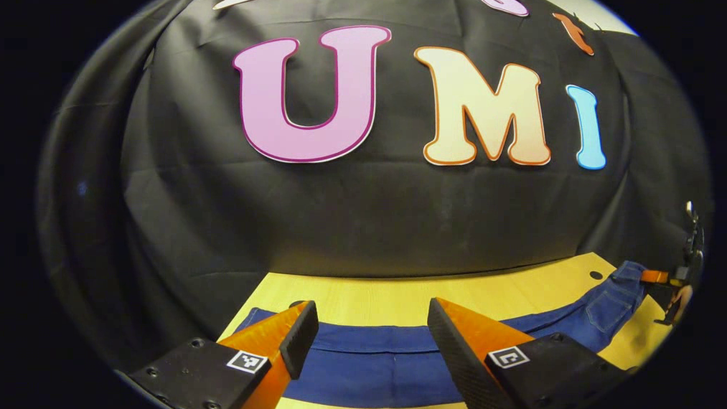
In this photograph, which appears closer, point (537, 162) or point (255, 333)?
point (255, 333)

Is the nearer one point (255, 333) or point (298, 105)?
point (255, 333)

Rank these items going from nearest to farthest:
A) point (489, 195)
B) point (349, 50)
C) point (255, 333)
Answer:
point (255, 333) < point (349, 50) < point (489, 195)

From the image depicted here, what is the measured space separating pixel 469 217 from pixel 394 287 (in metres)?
0.260

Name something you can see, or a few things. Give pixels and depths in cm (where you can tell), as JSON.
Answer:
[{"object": "jeans", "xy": [400, 359]}, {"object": "table", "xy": [372, 298], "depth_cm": 49.3}, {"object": "booth wall", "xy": [343, 219], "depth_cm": 47.5}]

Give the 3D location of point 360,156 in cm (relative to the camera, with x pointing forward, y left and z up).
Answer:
(41.5, 0.6, 10.2)

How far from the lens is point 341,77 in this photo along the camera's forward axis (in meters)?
0.344

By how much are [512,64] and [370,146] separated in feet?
1.317

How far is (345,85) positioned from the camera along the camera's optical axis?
351 millimetres

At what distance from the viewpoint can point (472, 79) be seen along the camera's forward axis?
0.359 m

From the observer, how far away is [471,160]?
0.410 m

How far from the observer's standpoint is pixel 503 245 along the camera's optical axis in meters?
0.497

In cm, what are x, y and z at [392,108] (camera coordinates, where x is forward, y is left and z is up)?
(38.1, -5.1, 19.8)

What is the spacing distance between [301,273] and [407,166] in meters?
0.395

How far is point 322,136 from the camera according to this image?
1.295 feet

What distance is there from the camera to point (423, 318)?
1.371 feet

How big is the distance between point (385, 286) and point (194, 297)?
630mm

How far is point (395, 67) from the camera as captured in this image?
356 mm
